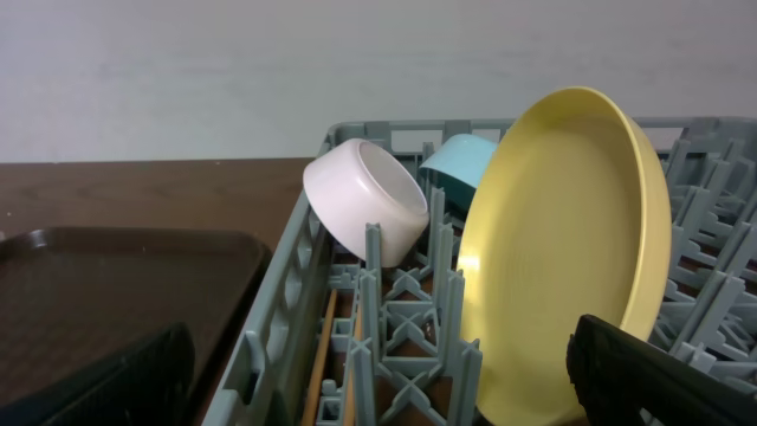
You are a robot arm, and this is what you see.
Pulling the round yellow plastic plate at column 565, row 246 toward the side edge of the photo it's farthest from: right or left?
left
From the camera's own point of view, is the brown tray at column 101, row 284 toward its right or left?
left
